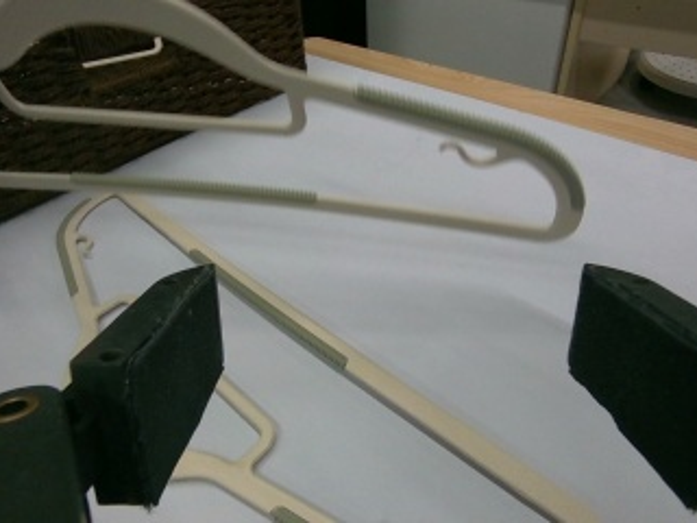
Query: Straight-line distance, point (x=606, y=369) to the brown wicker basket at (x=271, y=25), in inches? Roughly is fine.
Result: Looks like 19 in.
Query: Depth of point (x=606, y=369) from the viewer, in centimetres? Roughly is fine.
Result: Point (x=606, y=369) sits about 9 cm away.
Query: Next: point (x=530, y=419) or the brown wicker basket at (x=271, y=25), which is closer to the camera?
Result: Going with point (x=530, y=419).
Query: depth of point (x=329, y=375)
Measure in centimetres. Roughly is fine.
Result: Approximately 25 cm.
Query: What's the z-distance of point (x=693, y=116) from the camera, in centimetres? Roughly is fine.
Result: That's 153 cm.
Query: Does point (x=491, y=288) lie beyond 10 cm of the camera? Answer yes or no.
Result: yes
